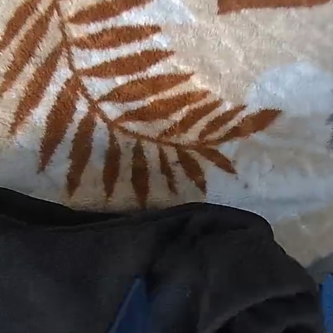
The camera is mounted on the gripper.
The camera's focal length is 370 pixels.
**Next: the leaf-patterned blanket at pixel column 169, row 15 or the black pants at pixel column 85, row 291, which is closer to the camera?**
Of the black pants at pixel column 85, row 291 and the leaf-patterned blanket at pixel column 169, row 15, the one nearer the lens is the black pants.

**From the viewpoint of this shot, is the spot at column 109, row 61 under 3 inches away? True or false?**
False

**Please tell me the depth of the spot at column 173, row 142 as seen from the camera.**
The camera's distance to the spot at column 173, row 142 comes out to 7.2 inches.

**How far away from the viewer does the spot at column 55, row 241 sit?**
The depth of the spot at column 55, row 241 is 5.9 inches.

**Give the depth of the spot at column 282, row 186 relative to the camera.**
Relative to the camera, the spot at column 282, row 186 sits at a depth of 7.8 inches.

**What's the distance to the spot at column 322, row 55 from the camera position?**
Relative to the camera, the spot at column 322, row 55 sits at a depth of 8.2 inches.

**Quick one: depth of the spot at column 245, row 31?**
The spot at column 245, row 31 sits 7.7 inches from the camera.

**How much distance separates the camera from the spot at column 272, row 154?**
The camera sees the spot at column 272, row 154 at a depth of 7.8 inches.

